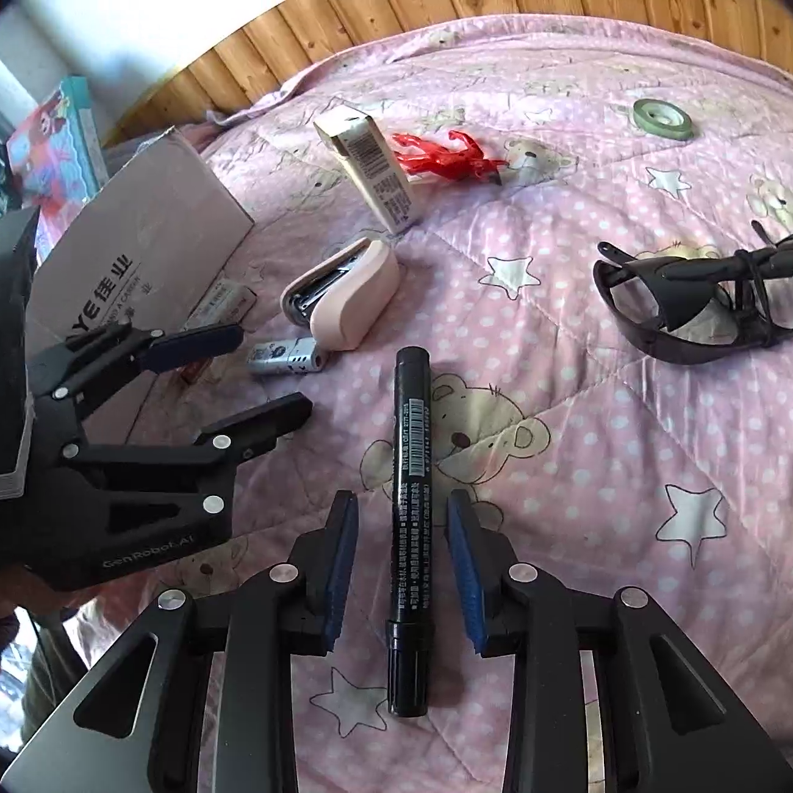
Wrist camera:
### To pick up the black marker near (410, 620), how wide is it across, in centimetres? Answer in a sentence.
The true width of the black marker near (410, 620) is 1.2 centimetres.

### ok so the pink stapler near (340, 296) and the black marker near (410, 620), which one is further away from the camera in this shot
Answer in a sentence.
From the camera's viewpoint, the farther of the pink stapler near (340, 296) and the black marker near (410, 620) is the pink stapler.

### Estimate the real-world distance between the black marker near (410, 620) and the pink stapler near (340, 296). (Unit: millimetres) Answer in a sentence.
The direct distance between the black marker near (410, 620) and the pink stapler near (340, 296) works out to 132 millimetres.

